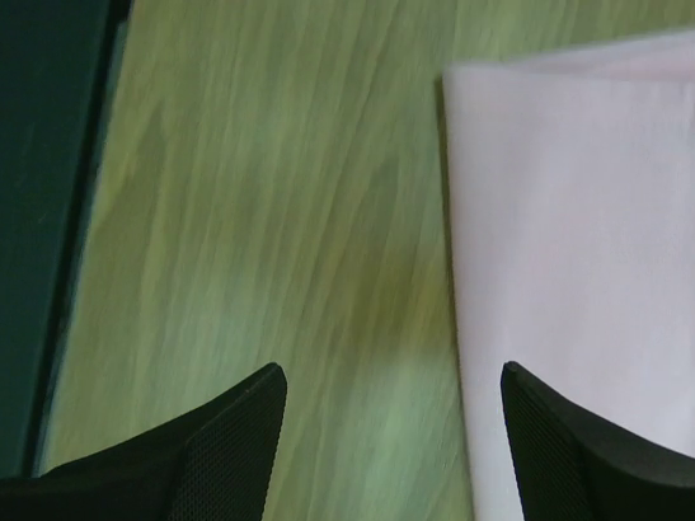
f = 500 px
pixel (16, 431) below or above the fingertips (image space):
below
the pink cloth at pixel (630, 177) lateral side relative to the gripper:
right
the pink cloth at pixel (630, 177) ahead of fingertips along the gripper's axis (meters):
0.10
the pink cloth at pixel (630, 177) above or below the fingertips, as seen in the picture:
above
